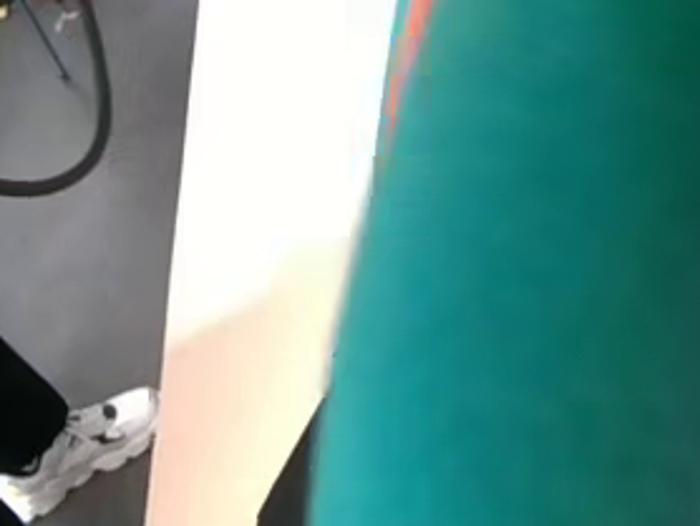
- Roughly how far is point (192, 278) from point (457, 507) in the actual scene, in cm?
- 37.3 cm
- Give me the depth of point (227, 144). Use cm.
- 47.5 cm
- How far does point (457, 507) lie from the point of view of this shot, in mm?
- 56 mm
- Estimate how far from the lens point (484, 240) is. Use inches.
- 2.1 in
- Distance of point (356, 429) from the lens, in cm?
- 5.8 cm
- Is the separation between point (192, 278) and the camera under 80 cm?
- yes
